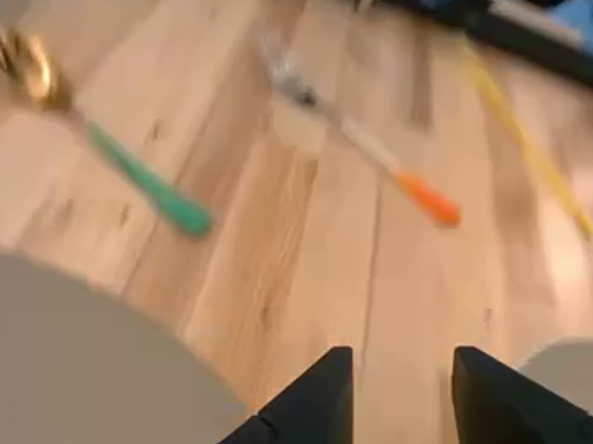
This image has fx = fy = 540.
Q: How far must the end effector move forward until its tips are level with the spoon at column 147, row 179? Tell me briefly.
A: 21.0cm forward.
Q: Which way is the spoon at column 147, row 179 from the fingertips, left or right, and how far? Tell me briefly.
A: Best guess: 13.0cm to the left.
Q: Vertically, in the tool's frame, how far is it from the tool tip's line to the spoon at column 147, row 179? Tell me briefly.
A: 0.5cm up in the tool frame.
